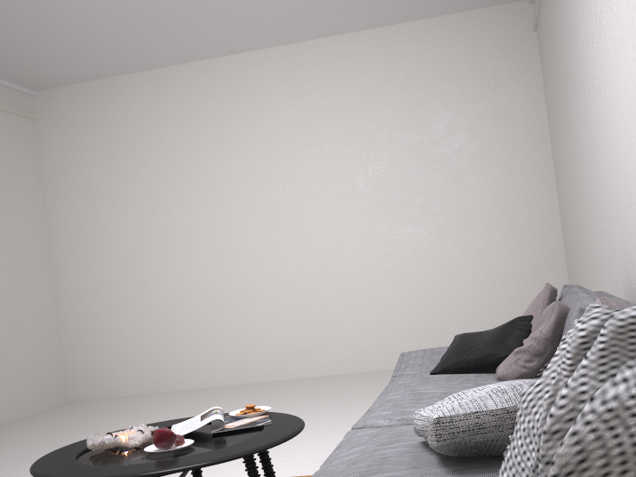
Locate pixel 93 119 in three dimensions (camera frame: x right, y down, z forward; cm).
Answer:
(-228, -121, 812)

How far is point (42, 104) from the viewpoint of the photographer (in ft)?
27.1

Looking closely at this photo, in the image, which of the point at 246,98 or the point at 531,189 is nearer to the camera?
the point at 531,189

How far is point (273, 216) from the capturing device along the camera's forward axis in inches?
302

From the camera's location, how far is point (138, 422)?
6.18 meters

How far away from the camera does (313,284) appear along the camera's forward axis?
7577 mm

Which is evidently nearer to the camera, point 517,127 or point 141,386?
point 517,127

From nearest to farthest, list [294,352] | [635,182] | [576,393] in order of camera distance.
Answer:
[576,393] → [635,182] → [294,352]

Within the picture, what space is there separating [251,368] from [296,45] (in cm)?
316

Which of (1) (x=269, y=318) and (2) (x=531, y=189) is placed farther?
(1) (x=269, y=318)

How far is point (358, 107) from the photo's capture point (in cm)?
751

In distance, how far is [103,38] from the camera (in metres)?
6.89

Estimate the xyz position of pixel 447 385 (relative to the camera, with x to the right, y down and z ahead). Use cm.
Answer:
(52, 59, 311)

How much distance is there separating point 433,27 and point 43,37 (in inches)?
135

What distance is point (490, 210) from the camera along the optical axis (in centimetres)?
721

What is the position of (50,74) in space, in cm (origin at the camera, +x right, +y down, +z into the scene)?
(-258, -158, 774)

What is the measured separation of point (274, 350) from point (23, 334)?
2.38 metres

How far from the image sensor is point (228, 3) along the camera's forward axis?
6380 mm

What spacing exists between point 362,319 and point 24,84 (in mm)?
4093

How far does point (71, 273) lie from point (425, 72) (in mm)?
4091

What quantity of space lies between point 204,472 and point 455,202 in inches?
156

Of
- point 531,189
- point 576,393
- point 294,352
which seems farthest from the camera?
point 294,352

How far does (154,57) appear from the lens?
7585mm
